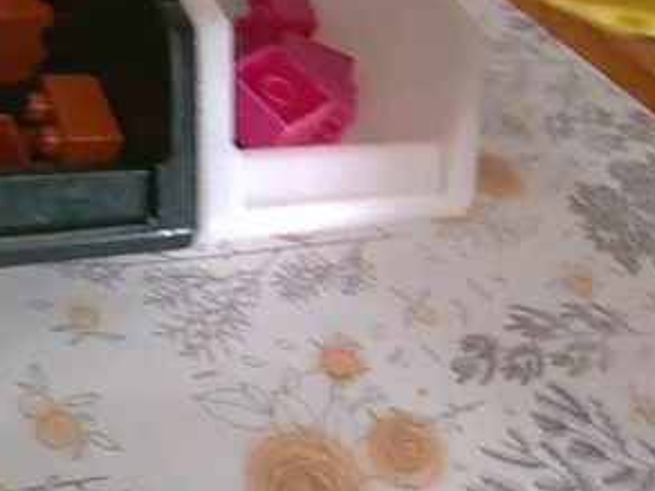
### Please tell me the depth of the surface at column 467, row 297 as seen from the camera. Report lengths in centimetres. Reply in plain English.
About 35.7 centimeters.

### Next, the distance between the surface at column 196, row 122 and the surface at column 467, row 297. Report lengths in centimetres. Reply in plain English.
About 14.3 centimeters apart.

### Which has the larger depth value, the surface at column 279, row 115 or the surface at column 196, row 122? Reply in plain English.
The farther one is the surface at column 279, row 115.

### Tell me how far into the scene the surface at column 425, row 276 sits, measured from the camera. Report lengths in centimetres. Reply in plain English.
It's roughly 35.5 centimeters from the lens.

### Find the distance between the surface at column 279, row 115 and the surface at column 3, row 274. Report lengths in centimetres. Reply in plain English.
roughly 11.0 centimeters

